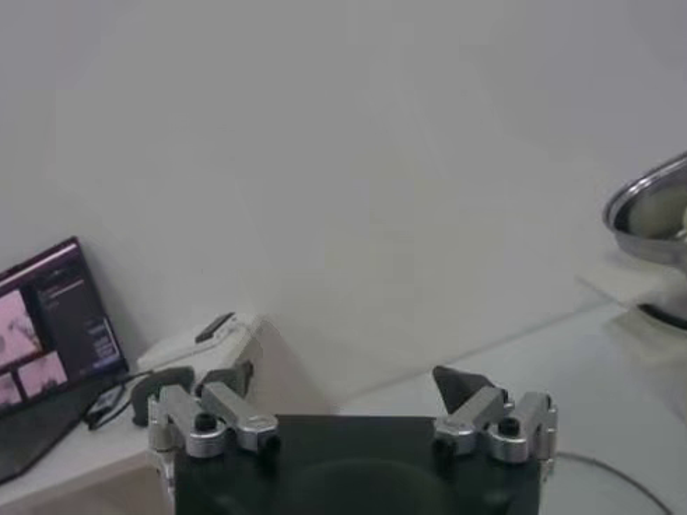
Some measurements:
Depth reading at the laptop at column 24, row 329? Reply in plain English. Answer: It's about 31.6 inches away.
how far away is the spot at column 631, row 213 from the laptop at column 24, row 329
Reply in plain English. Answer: Around 37.1 inches, point to point.
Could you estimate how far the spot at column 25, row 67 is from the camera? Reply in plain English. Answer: The spot at column 25, row 67 sits about 28.5 inches away.
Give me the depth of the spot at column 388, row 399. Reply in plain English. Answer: The depth is 29.1 inches.
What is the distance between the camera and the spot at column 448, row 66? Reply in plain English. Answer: It's about 25.9 inches away.
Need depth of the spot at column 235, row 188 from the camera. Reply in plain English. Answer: The depth is 28.8 inches.
